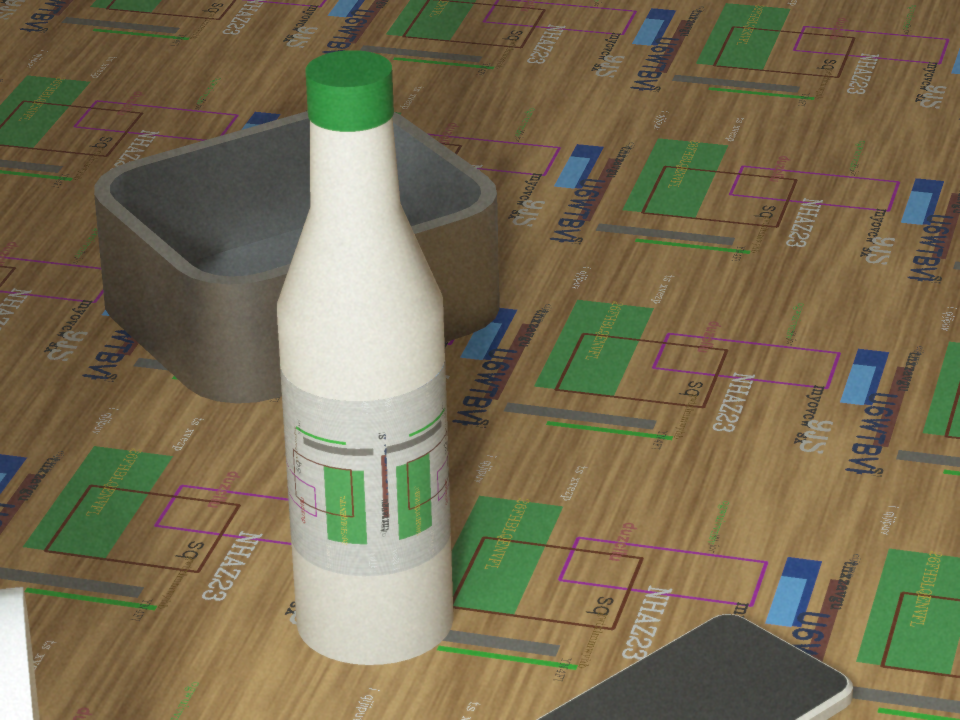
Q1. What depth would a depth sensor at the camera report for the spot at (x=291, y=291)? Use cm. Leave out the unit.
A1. 113.3

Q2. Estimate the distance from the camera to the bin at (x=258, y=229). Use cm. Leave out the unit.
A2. 147.5

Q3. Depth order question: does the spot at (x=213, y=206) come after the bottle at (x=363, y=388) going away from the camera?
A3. Yes

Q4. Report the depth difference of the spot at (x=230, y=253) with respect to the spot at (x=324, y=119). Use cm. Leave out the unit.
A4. 37.1

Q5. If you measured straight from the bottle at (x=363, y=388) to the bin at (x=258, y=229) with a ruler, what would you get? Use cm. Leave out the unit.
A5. 35.6

